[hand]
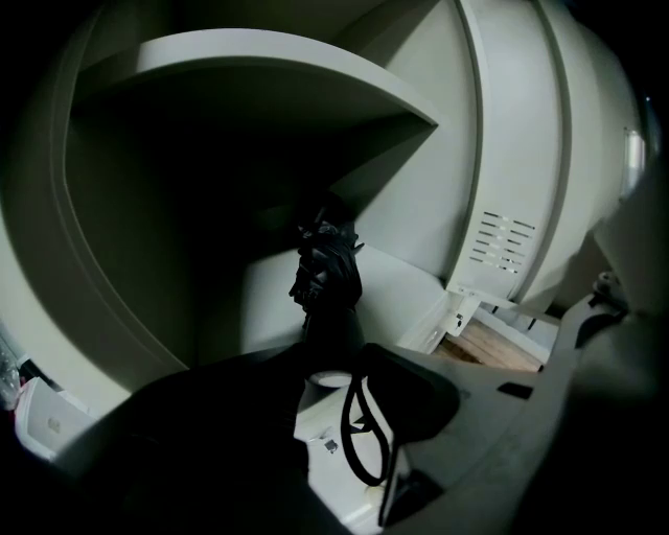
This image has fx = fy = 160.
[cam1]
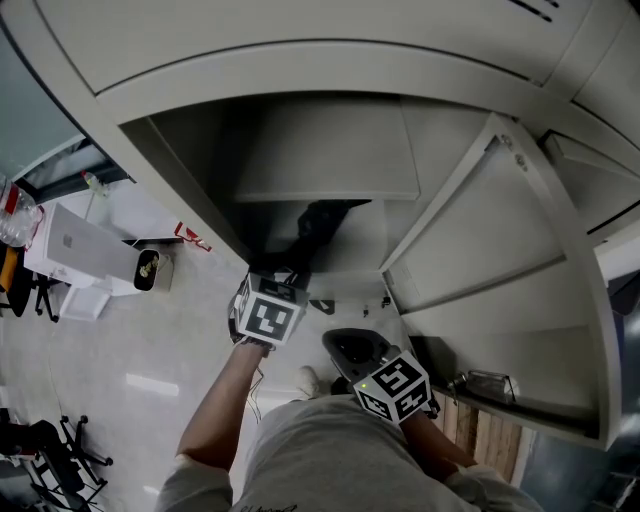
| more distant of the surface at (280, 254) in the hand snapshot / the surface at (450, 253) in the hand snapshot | The surface at (280, 254) in the hand snapshot |
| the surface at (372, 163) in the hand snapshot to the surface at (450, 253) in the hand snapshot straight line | 18 centimeters |
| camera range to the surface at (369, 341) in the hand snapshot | 13 centimeters |
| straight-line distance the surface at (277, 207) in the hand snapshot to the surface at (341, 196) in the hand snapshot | 18 centimeters |
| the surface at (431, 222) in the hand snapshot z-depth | 18 centimeters |
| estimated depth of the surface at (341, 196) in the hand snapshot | 32 centimeters |
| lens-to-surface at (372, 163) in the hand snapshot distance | 22 centimeters |
